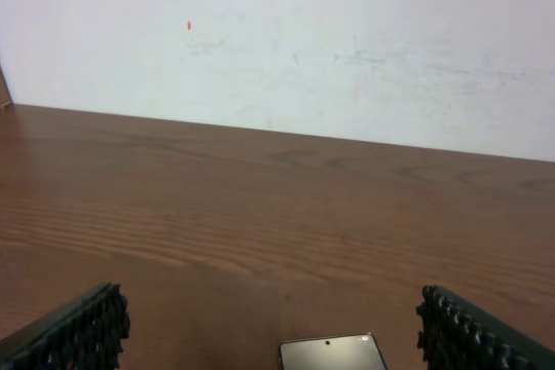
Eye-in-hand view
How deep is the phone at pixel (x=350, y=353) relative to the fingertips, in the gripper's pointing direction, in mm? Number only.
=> 97
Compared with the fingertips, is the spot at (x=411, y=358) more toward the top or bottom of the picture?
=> bottom
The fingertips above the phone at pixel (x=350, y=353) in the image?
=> yes
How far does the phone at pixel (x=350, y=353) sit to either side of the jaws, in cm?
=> right 5.3
